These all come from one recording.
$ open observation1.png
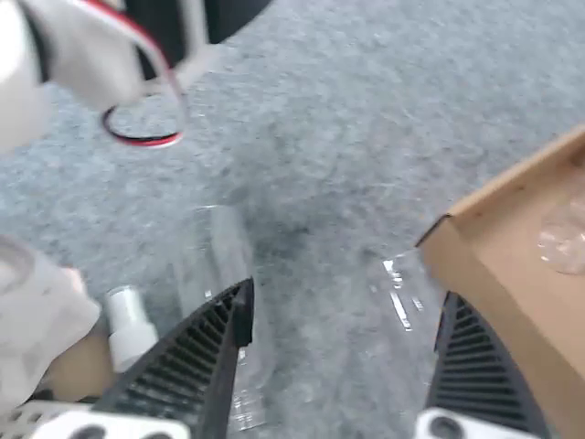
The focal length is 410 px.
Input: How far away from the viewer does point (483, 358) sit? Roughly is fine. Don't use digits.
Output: ten centimetres
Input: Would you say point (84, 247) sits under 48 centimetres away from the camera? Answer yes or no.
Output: yes
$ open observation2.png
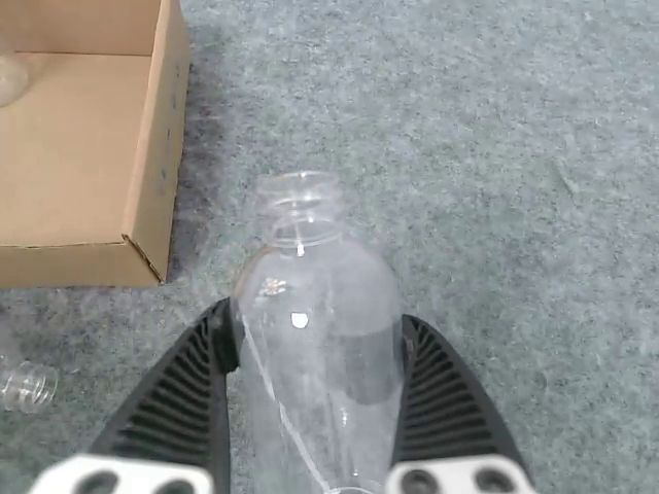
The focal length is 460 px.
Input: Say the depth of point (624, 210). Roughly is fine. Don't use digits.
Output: twenty-eight centimetres
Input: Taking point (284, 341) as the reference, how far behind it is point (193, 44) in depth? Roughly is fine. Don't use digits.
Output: eighteen centimetres
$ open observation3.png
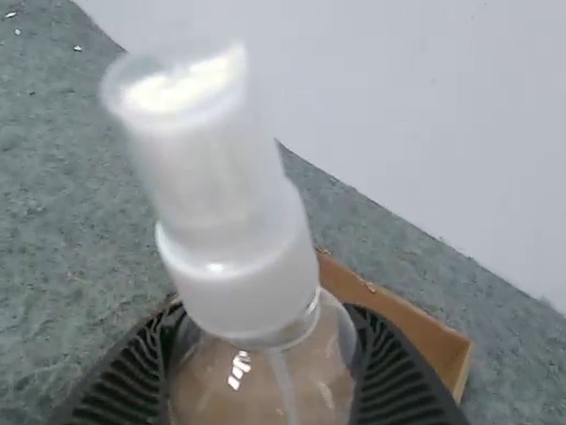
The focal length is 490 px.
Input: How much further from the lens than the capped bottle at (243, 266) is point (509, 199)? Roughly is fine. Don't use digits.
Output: thirty-one centimetres
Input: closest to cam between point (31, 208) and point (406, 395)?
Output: point (406, 395)
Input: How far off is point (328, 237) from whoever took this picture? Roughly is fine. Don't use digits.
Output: forty-one centimetres
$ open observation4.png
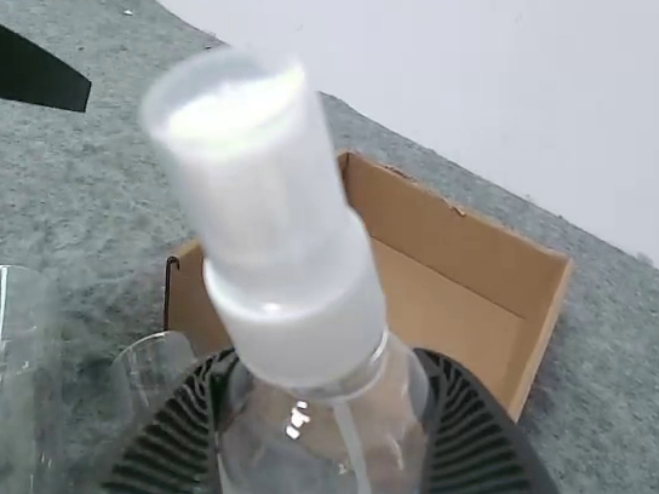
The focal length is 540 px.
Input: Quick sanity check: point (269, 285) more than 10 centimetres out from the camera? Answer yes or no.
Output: no
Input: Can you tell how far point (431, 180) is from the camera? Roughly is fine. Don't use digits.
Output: forty-four centimetres
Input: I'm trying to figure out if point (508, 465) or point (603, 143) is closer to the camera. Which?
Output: point (508, 465)
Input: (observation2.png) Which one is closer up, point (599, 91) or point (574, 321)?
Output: point (574, 321)
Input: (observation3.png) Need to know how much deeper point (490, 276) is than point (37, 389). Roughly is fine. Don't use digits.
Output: fifteen centimetres
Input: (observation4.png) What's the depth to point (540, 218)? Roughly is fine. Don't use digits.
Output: forty-two centimetres
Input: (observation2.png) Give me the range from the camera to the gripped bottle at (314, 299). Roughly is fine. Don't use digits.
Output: thirteen centimetres
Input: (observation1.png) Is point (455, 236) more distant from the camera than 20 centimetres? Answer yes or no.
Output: yes
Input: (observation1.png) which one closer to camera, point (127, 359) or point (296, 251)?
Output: point (127, 359)
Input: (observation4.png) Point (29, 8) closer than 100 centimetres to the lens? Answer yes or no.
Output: yes
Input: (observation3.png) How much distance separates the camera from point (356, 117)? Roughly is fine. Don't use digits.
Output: forty-five centimetres
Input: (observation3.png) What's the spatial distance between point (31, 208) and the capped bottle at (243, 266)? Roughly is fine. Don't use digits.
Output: thirty-four centimetres
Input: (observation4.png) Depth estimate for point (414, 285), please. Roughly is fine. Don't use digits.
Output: thirty-three centimetres
